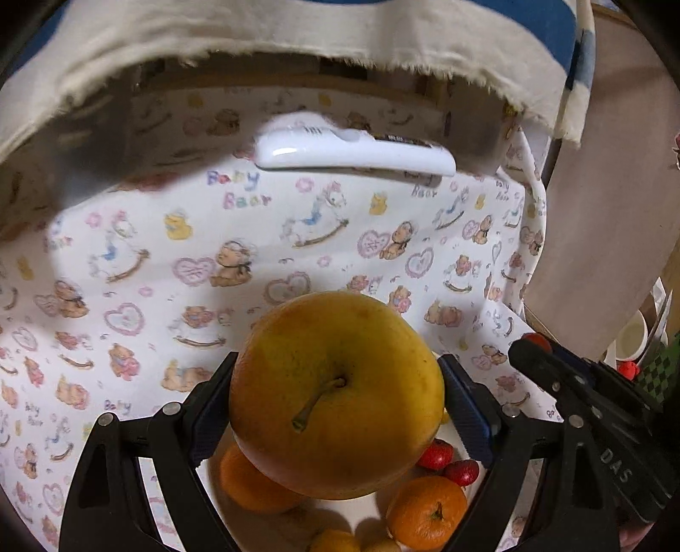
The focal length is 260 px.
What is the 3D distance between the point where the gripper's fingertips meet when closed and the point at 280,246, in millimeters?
80

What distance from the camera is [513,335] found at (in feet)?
0.954

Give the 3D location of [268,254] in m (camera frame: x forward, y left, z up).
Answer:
(0.169, 0.047, 0.020)

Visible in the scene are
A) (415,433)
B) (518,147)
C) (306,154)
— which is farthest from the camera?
(518,147)

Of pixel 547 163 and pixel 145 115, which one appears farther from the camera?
pixel 547 163

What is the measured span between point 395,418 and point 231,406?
0.056 m

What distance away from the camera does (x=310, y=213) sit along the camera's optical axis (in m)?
0.161

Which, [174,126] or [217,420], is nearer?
[217,420]

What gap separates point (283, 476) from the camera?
2.74 inches

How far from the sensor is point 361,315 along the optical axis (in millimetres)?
95

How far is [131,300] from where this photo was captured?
14.0cm

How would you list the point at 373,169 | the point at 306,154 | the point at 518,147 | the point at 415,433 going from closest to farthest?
the point at 415,433, the point at 306,154, the point at 373,169, the point at 518,147

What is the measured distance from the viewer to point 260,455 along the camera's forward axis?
7.2 cm

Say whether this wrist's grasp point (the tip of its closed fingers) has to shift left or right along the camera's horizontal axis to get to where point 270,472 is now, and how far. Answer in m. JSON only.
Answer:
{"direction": "left", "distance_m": 0.024}

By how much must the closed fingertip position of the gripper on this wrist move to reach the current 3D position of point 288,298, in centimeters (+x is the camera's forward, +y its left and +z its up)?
(7.1, 3.9, 2.3)

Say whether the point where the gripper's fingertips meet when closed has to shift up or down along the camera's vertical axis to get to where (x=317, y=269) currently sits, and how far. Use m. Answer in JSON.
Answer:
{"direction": "up", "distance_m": 0.045}

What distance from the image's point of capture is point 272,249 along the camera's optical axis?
6.59 inches

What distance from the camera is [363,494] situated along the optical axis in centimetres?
7.2

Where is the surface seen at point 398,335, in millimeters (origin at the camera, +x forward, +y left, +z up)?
(94, -22, -19)

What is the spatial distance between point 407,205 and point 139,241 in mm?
189

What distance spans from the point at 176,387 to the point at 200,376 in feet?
0.080

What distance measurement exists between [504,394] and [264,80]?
0.402m

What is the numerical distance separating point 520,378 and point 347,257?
0.760ft

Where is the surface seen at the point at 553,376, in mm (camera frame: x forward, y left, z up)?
(94, -111, -48)

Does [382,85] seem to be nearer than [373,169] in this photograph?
No

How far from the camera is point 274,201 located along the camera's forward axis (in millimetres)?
146

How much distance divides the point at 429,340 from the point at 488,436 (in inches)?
7.99
